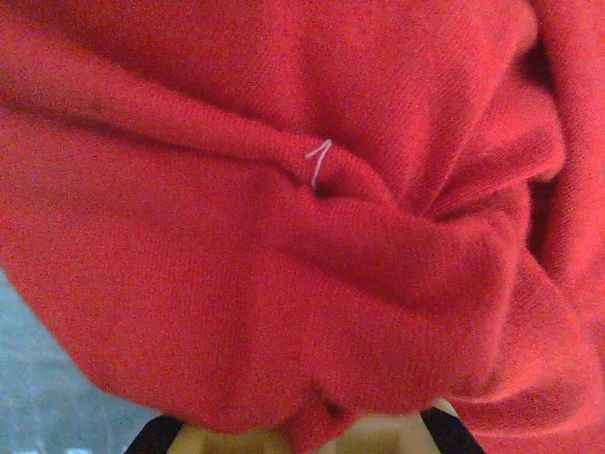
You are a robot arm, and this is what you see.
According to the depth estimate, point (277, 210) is 90 millimetres from the camera.
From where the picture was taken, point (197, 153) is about 91 millimetres away.
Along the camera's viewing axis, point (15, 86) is 84 millimetres out.
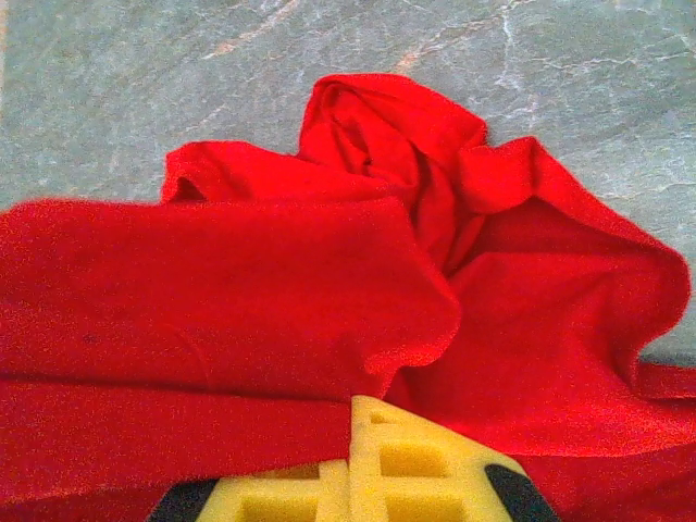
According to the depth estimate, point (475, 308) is 222 millimetres from the camera.
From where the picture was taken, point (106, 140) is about 419 millimetres away.
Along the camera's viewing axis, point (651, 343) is 205 millimetres out.
